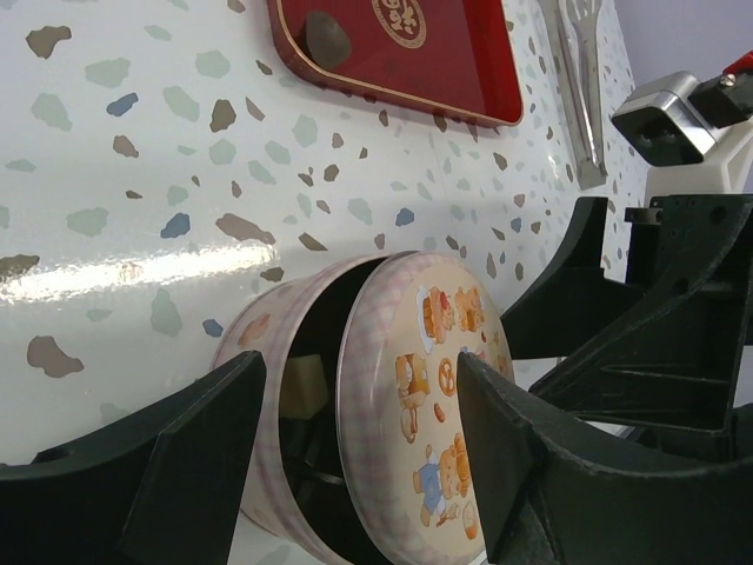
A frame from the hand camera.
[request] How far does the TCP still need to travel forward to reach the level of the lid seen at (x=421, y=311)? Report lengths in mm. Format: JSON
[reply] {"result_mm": 32}
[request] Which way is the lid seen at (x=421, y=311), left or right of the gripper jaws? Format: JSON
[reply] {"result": "right"}
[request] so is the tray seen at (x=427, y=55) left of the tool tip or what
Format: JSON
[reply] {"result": false}
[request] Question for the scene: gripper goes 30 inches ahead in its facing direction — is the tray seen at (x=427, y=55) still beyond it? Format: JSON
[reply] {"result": false}
